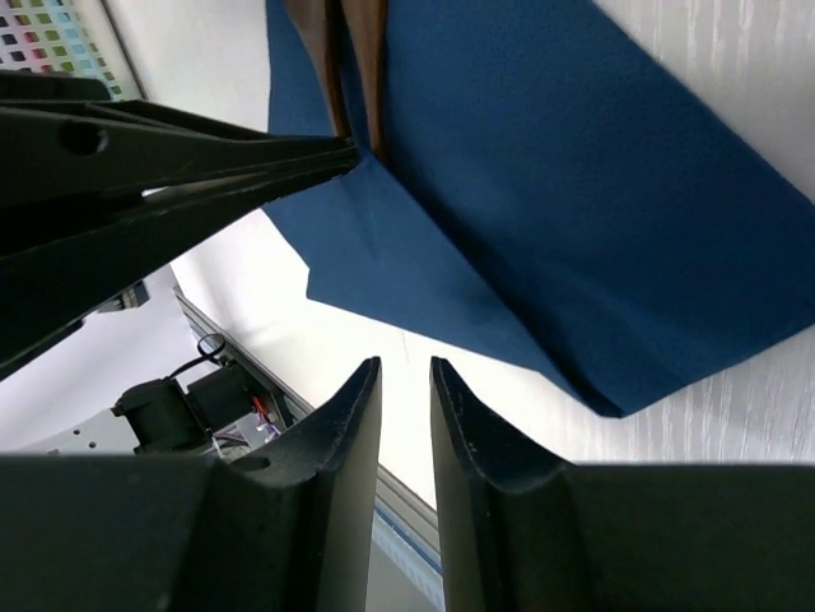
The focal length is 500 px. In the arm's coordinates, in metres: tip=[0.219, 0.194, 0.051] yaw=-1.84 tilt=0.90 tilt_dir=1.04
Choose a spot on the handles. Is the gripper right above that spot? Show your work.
Handles: pixel (371, 63)
Where the gripper would land: (510, 301)
Gap right in the image ≈ -0.057 m
Gap up in the image ≈ 0.068 m
Image right, in the arm's axes = (cos(yaw), sin(yaw)) = (cos(-1.84), sin(-1.84)) = (-0.266, -0.964)
Image up, in the arm's axes = (-sin(yaw), cos(yaw)) = (0.964, -0.266)
Move = gap right × image right + gap up × image up = -0.057 × (-0.266, -0.964) + 0.068 × (0.964, -0.266) = (0.081, 0.037) m
New position = tip + move = (0.219, 0.194) + (0.081, 0.037) = (0.300, 0.231) m
Distance to move = √(0.081² + 0.037²) = 0.089 m
Lined up (within 0.02 m)? 0.089 ≥ 0.02, so no
